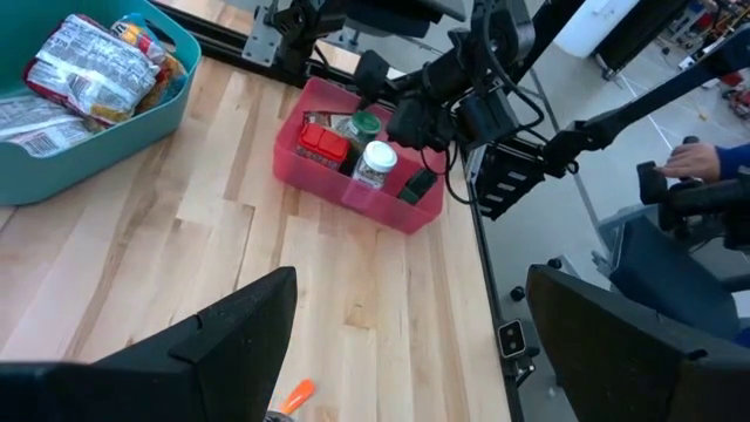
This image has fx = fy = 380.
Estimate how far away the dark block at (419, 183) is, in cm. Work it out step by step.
Physical size ≈ 6.3 cm
Edges: (404, 201), (432, 170)
Apparent size = √((432 - 404)² + (201 - 170)²) = 42 px
Depth = focal length · physical size / apparent size = 380 · 6.3 / 42 = 57.0 cm
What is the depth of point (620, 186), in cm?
292.4
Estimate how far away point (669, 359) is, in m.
0.06
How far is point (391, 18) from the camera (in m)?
1.18
